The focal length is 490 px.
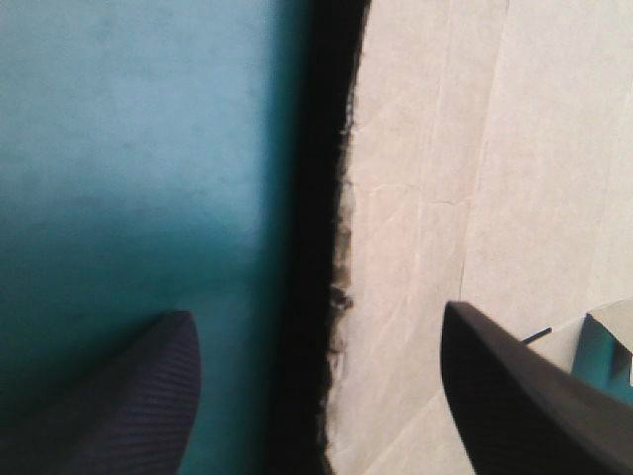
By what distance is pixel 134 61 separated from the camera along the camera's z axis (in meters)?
0.10

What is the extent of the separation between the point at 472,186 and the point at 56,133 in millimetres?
162

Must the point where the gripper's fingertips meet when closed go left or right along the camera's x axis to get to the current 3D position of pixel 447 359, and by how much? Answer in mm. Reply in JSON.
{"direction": "right", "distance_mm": 29}

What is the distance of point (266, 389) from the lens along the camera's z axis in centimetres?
14.9

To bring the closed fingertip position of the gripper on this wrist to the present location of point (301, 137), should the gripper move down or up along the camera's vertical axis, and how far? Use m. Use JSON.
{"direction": "up", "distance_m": 0.053}

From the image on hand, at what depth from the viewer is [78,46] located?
9.6cm

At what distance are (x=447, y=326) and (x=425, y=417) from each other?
0.13 metres

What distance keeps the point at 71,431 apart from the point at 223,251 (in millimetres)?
63

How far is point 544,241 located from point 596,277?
4.13 inches

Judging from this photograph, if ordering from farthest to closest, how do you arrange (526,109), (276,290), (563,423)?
(526,109)
(276,290)
(563,423)

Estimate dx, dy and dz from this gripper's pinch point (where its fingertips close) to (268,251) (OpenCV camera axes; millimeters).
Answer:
(-14, -21, 18)

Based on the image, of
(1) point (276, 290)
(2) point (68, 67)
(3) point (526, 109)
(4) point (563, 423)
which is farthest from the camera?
(3) point (526, 109)

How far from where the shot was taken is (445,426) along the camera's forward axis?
0.24 meters

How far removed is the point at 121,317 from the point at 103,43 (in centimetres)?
6.0

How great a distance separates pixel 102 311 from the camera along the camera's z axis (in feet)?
0.36

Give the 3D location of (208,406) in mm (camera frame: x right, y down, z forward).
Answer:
(-29, 53, 135)

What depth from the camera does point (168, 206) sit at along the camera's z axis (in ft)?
0.38

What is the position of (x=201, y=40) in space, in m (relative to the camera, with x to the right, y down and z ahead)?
(-0.025, -0.040, 0.112)

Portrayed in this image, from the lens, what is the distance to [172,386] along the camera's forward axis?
101 millimetres

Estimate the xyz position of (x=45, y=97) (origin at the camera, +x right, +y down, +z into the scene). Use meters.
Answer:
(-0.051, -0.022, 0.094)

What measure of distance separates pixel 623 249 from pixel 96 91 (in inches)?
15.46

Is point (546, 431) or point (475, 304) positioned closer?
point (546, 431)

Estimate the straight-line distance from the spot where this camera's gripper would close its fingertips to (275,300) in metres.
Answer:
0.03

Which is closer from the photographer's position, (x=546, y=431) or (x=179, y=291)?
(x=546, y=431)

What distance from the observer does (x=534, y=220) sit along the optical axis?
257 mm

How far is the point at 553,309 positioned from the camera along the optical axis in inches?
11.85

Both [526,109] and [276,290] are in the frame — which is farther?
[526,109]
